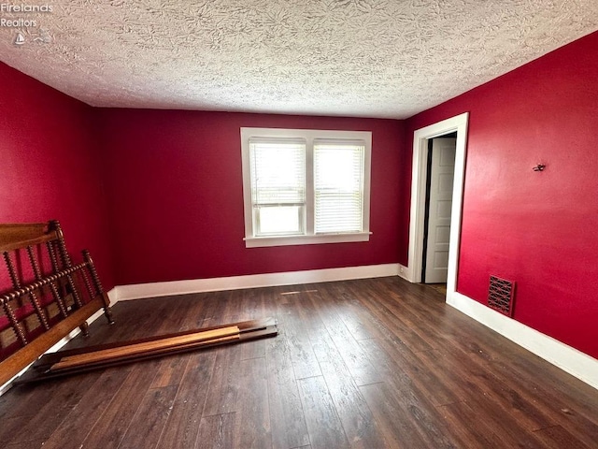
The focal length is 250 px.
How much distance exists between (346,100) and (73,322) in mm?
3487

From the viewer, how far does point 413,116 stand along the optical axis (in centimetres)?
353

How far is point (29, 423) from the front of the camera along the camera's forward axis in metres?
1.50

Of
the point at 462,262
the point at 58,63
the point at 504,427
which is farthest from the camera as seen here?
the point at 462,262

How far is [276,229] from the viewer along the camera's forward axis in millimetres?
3598

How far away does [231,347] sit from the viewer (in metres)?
2.24

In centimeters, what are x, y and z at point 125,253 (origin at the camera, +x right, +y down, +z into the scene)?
(-225, 37, 323)

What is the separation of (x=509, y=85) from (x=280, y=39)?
2067mm

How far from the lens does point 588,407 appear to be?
1.56 metres

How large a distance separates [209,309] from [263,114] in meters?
2.56

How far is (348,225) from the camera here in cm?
378

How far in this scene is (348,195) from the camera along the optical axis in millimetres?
3701

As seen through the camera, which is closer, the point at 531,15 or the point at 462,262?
the point at 531,15

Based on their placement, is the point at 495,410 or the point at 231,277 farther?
the point at 231,277

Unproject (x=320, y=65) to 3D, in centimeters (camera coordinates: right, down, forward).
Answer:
(17, -128, 201)

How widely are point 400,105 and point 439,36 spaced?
4.76ft

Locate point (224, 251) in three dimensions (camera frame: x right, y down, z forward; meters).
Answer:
(-1.03, 0.37, 3.45)

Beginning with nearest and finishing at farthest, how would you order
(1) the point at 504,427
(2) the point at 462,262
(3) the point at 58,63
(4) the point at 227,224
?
1. (1) the point at 504,427
2. (3) the point at 58,63
3. (2) the point at 462,262
4. (4) the point at 227,224

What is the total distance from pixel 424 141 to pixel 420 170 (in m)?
0.39

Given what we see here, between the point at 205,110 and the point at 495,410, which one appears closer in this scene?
the point at 495,410

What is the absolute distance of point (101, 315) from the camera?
2857mm

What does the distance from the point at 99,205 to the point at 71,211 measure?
0.46m

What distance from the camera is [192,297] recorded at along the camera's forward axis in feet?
10.8
